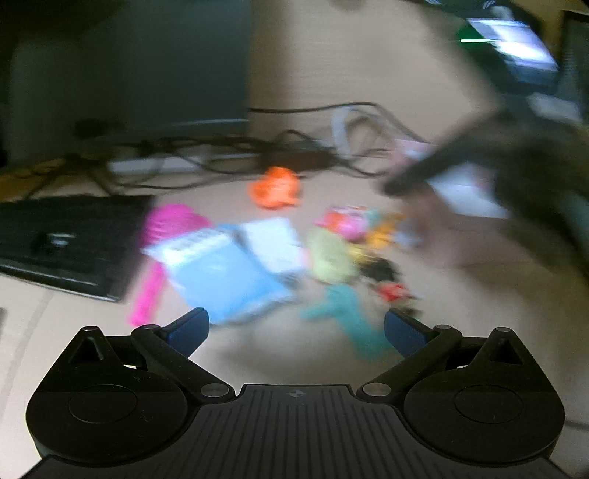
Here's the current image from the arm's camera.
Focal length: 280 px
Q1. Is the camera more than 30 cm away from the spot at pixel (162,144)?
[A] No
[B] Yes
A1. B

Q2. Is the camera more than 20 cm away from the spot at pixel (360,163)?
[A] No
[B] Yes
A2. B

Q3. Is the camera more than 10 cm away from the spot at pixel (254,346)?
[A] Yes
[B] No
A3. A

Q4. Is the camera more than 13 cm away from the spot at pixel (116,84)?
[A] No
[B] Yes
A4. B

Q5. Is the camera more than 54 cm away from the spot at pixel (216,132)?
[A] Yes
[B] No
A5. B

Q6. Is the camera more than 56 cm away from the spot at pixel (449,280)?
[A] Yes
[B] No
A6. B

